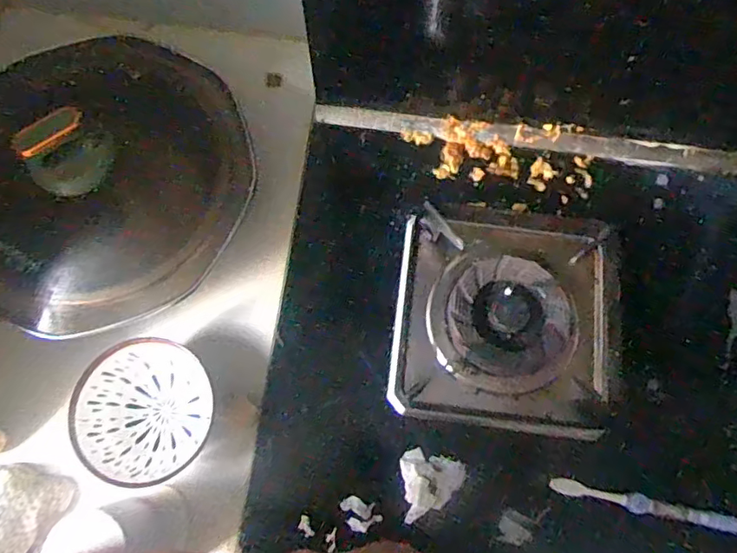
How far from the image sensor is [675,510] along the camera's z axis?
0.511m

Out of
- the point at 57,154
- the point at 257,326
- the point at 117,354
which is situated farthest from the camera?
the point at 257,326

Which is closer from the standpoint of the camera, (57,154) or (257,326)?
(57,154)

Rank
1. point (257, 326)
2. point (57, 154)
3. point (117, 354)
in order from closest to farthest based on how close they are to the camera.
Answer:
point (57, 154) → point (117, 354) → point (257, 326)

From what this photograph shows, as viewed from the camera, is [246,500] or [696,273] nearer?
[246,500]

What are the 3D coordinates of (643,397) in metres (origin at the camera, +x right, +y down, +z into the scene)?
(0.277, 0.121, 0.548)

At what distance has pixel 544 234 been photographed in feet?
1.988

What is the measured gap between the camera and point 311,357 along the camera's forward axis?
561 mm

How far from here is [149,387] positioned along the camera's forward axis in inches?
20.85

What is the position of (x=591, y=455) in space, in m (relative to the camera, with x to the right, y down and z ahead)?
(0.215, 0.173, 0.526)

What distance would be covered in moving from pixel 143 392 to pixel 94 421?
0.049 meters

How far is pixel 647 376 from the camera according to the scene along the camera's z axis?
556 millimetres

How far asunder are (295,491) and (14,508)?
0.240m

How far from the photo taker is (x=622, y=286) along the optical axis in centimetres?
59.1

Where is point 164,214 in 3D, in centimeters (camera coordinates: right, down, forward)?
(-17.9, -5.4, 47.7)

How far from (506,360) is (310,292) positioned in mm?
216

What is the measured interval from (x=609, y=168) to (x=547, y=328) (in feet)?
0.706

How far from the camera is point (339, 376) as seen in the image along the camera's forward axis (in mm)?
557

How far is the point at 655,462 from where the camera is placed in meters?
0.524

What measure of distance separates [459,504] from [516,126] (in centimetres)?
41.2

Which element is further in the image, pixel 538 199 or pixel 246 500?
pixel 538 199

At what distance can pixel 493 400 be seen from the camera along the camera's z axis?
548 millimetres
